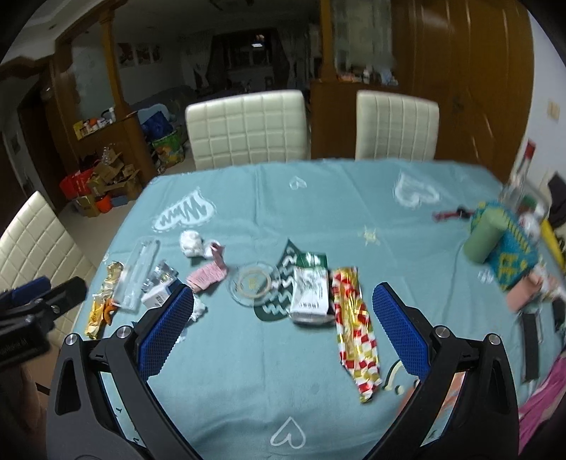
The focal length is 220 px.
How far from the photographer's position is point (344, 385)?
22.0 cm

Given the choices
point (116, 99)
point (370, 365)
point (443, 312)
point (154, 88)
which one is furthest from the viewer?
point (154, 88)

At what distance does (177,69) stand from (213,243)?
19.372 ft

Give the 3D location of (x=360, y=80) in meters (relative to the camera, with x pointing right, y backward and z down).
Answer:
(0.724, -1.603, -1.367)

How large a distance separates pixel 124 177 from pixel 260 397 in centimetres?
244.1

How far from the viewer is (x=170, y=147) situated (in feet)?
7.57

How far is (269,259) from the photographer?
38.2 cm

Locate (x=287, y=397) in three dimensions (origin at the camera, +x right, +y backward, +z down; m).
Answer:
(0.006, -0.215, 0.217)

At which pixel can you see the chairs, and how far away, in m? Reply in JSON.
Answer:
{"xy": [246, 127], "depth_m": 0.657}

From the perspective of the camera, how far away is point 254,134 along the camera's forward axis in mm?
672

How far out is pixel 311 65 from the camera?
11.933 ft

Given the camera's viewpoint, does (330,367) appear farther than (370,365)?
Yes

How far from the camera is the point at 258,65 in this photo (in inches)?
184.34

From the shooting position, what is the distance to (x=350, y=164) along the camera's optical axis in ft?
2.02

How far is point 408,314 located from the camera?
78 mm

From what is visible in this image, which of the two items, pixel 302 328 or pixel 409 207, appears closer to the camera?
pixel 302 328

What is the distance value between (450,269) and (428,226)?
120 millimetres

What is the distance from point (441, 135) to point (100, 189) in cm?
329.0
